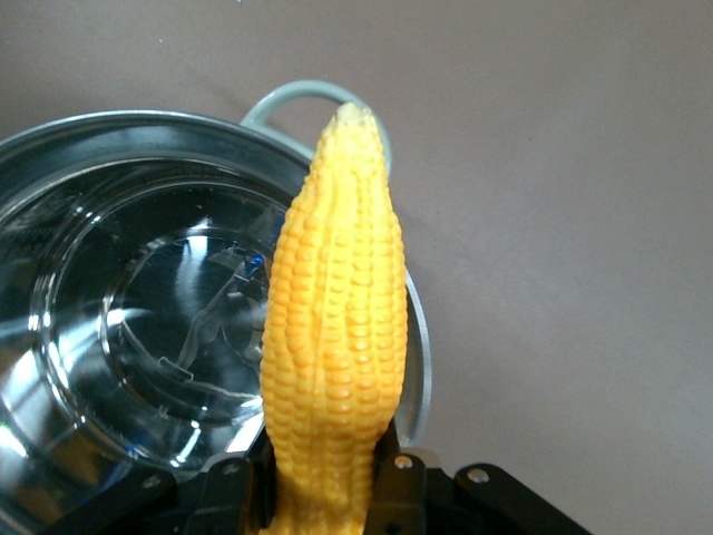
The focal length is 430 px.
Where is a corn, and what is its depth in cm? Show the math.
Position in the image: (335, 323)
Edge pixels: (266, 316), (405, 326)
Apparent size = sqrt((405 - 266)^2 + (326 - 316)^2) = 139 px
True size: about 3.9 cm
Distance from the camera = focal length * true size / apparent size = 430 * 3.9 / 139 = 12.1 cm
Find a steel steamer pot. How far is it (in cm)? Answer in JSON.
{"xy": [142, 217], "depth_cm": 26.5}
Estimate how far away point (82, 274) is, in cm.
26.3
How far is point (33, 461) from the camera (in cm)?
23.3
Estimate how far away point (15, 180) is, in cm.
19.1
